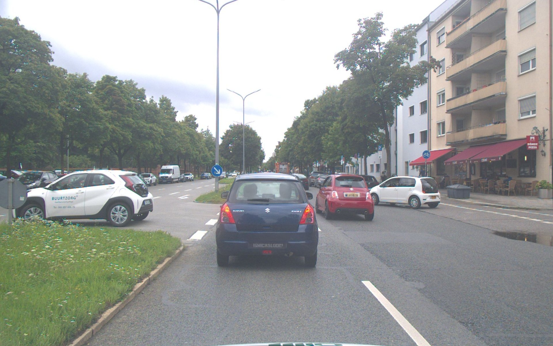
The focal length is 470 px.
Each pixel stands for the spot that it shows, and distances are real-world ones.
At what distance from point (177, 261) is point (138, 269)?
6.30 ft

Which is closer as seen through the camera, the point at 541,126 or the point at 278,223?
the point at 278,223

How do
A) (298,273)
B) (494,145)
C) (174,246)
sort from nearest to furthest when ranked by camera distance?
(298,273), (174,246), (494,145)

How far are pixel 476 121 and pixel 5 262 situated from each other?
118 ft

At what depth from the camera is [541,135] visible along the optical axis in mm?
27849

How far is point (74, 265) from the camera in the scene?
5.99 m

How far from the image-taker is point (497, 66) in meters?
35.4

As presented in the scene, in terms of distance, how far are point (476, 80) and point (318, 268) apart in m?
33.7

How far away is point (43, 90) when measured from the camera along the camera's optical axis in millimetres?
29220

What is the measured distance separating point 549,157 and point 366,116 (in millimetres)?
11813

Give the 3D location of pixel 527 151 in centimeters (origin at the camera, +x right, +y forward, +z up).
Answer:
(1678, 3165, 122)

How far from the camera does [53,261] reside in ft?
20.1

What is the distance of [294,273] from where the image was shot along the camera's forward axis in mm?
6925

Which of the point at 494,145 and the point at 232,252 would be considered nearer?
the point at 232,252

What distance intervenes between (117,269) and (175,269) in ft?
5.76

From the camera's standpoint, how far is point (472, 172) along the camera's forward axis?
3724 centimetres

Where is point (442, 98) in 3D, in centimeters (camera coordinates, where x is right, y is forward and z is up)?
(1513, 4351, 640)

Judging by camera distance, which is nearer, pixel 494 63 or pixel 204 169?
pixel 204 169

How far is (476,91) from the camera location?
35.3m

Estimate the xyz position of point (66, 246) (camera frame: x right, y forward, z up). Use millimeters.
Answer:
(-3446, 7451, -1169)

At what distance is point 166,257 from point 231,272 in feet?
4.20

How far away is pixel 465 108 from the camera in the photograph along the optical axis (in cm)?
3795

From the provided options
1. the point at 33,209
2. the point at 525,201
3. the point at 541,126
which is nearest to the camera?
the point at 33,209
